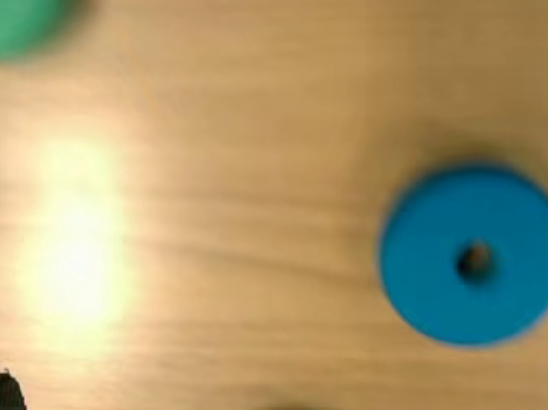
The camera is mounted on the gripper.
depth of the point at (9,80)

222 mm.

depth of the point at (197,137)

221 mm.

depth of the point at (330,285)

230 mm.

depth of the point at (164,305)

238 mm.

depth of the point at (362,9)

204 mm.

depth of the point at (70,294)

241 mm.

